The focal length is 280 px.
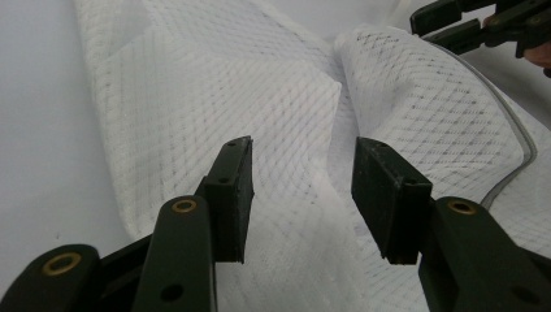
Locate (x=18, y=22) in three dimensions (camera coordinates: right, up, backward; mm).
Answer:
(-139, 73, -153)

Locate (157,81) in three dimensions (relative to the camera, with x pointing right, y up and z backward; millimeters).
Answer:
(-66, 42, -160)

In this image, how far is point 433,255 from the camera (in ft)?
0.228

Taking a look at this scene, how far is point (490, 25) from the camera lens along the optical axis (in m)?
0.221

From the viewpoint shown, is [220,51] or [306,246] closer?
[306,246]

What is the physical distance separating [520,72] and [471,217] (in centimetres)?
33.4

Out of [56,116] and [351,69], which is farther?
[351,69]

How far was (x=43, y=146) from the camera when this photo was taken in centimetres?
13.2

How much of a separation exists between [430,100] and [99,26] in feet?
0.674

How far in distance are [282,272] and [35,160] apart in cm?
12.3

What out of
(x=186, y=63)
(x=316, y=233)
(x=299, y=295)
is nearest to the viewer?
(x=299, y=295)

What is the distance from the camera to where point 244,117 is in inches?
6.49

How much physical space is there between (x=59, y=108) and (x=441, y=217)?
17.0 centimetres

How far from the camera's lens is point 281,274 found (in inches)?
4.71

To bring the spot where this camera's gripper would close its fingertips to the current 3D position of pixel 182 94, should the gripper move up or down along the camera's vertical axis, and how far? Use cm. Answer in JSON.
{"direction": "up", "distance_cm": 4.2}

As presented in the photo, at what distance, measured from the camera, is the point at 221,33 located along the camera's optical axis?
0.646ft

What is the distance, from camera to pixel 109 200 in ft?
0.423

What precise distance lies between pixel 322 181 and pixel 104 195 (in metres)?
0.115

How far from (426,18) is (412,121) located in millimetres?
124

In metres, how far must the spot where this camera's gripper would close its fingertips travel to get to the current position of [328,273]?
0.053

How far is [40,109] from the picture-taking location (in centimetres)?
13.8

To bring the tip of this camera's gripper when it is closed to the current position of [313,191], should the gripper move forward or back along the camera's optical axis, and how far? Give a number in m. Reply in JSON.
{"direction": "forward", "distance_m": 0.050}

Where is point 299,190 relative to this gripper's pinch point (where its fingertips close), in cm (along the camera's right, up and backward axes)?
(0.4, -1.3, -4.8)

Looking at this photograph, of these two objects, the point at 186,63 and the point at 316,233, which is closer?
the point at 316,233

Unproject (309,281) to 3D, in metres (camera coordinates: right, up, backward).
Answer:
(0.016, -0.055, -0.123)

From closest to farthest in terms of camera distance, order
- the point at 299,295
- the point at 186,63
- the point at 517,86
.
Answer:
1. the point at 299,295
2. the point at 186,63
3. the point at 517,86

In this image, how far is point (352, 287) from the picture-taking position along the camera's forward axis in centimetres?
13.2
